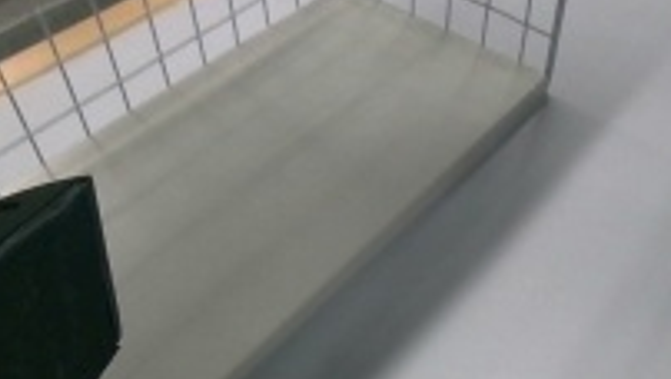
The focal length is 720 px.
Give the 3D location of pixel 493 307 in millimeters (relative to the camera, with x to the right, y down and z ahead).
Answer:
(68, 51, 303)

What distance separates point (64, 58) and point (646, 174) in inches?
12.75

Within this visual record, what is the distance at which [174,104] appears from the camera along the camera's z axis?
0.387 meters

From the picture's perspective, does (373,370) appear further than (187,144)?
No

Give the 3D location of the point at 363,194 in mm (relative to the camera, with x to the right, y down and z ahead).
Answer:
(14, 3, 333)

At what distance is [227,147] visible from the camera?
361 mm

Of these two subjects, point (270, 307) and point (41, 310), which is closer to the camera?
point (41, 310)

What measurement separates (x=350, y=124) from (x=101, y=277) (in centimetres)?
28.4

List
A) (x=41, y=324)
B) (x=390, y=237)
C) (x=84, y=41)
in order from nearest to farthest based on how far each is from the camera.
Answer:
1. (x=41, y=324)
2. (x=390, y=237)
3. (x=84, y=41)

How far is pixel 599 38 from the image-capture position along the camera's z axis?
1.436 ft

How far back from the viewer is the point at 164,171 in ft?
1.151

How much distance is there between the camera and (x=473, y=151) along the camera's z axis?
35.3 cm

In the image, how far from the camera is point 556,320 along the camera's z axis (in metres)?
0.295

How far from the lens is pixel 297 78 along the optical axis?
39.7 cm

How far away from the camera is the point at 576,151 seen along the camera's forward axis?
1.206 ft

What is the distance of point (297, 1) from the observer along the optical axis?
44.6cm

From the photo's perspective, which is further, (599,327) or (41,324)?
(599,327)

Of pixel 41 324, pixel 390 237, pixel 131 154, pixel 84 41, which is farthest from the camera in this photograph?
pixel 84 41

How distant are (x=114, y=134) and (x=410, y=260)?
16.2 cm

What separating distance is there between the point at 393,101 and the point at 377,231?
0.297 ft

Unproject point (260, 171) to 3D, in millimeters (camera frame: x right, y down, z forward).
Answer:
(-34, -8, 347)

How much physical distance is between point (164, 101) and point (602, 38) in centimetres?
26.3

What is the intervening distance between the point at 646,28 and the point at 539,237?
198mm
